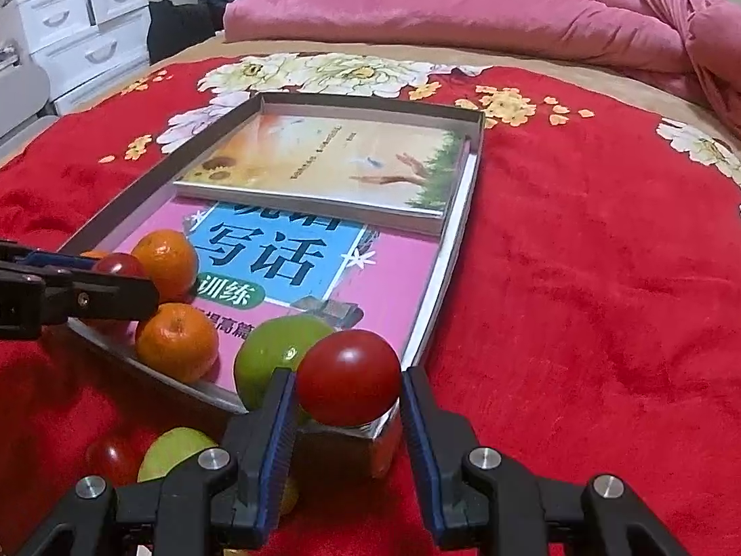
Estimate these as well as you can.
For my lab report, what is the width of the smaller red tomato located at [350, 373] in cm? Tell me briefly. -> Just about 2.9 cm.
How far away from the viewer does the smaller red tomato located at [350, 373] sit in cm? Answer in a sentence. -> It's about 10.8 cm away.
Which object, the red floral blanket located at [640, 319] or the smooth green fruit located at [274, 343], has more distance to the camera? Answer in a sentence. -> The red floral blanket, it's more distant.
